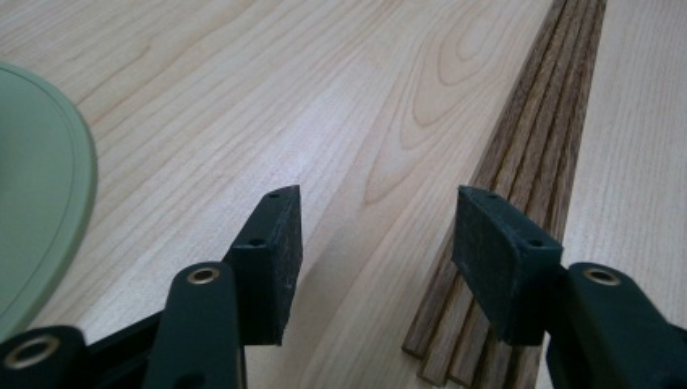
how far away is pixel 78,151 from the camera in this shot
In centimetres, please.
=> 12.9 cm.
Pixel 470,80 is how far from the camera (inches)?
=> 6.6 in.
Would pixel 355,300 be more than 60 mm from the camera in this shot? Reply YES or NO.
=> YES.
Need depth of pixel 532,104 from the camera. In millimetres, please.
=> 159 mm.
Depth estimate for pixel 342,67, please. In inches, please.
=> 6.6 in.
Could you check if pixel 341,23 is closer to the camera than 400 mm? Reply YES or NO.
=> YES.
